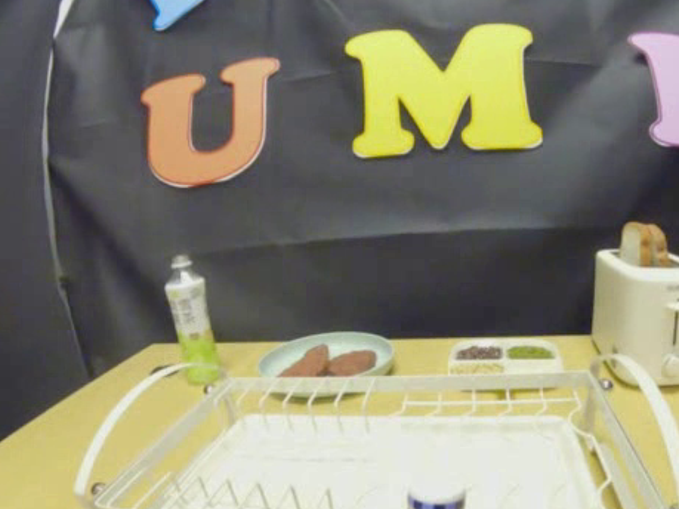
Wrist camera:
<question>Tell me the distance from the camera to the white toaster at pixel 653,312.
[a] 3699mm
[b] 1852mm
[c] 465mm
[d] 928mm</question>
<answer>c</answer>
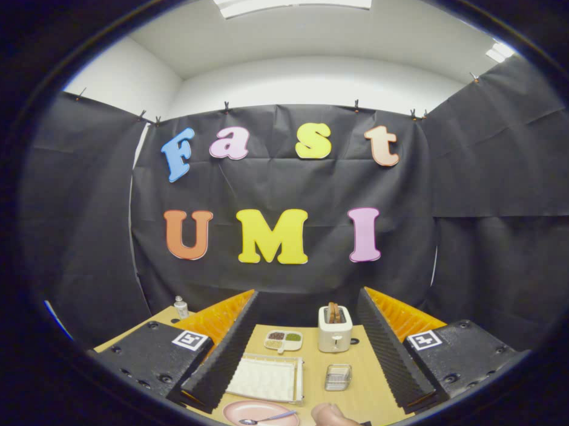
<question>Tell me the distance from the camera to the small bottle at pixel 181,307.
[a] 658mm
[b] 1114mm</question>
<answer>a</answer>
